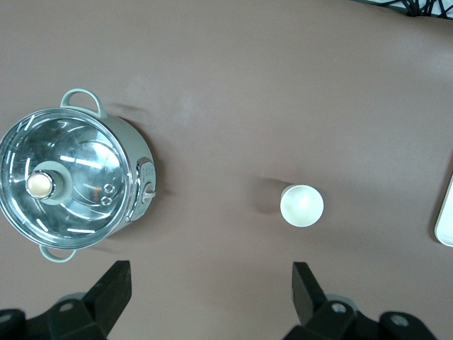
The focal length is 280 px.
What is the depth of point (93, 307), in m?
0.113
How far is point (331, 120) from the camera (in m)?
0.556
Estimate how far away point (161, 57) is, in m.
0.560
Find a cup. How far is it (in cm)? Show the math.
Pixel: (301, 203)
Endpoints: (280, 206), (323, 206)
Apparent span = 323 − 280 = 43 px
Physical span ≈ 7.6 cm
Depth = focal length × physical span / apparent span = 280 × 7.6 / 43 = 49.5 cm
